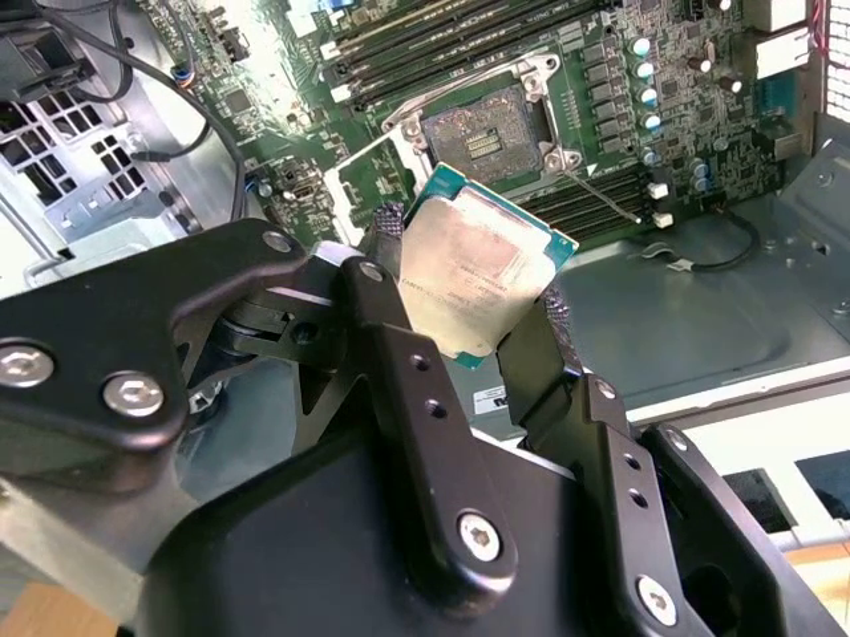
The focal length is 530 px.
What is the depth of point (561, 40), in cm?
27.3
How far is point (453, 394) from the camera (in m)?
0.082
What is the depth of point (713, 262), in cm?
29.4
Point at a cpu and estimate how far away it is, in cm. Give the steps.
Location: (485, 266)
Edges: (402, 231), (527, 309)
Apparent size = √((527 − 402)² + (309 − 231)²) = 147 px
Physical size ≈ 4.1 cm
Distance from the camera = focal length × physical size ÷ apparent size = 530 × 4.1 ÷ 147 = 14.8 cm
